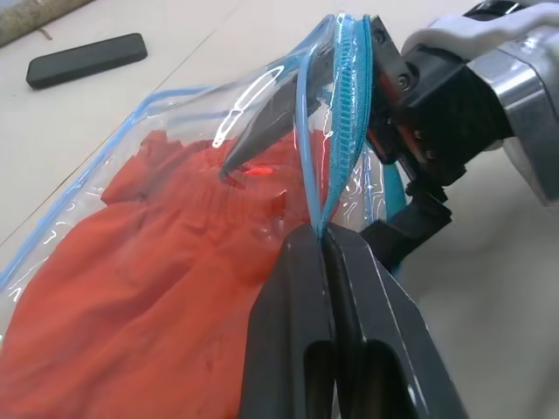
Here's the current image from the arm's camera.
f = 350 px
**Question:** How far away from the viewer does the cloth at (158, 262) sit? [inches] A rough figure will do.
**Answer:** 6 in.

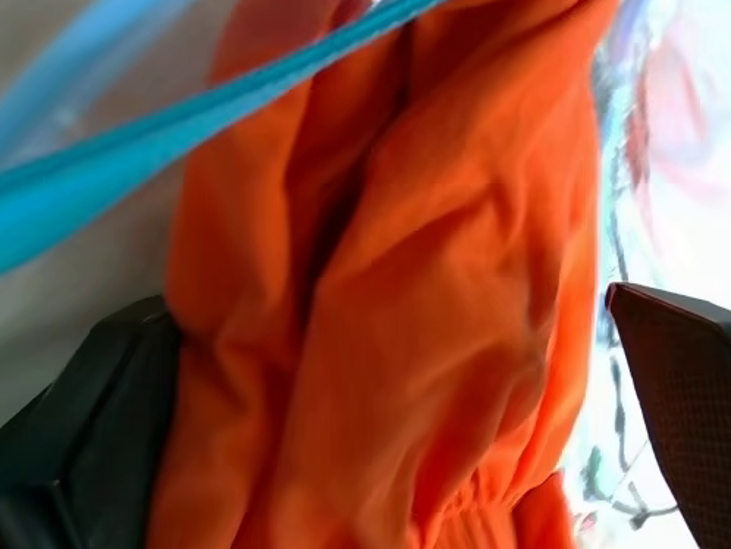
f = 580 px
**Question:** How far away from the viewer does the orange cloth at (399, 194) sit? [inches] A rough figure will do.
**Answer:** 3 in.

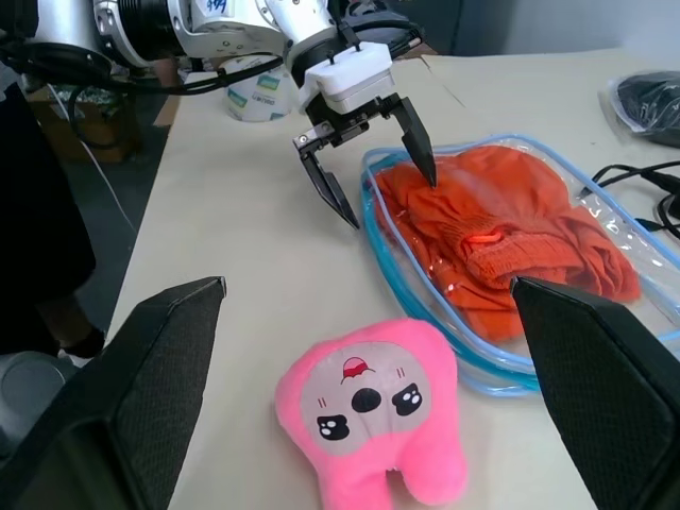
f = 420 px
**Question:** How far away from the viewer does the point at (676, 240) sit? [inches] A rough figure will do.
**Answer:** 13 in.

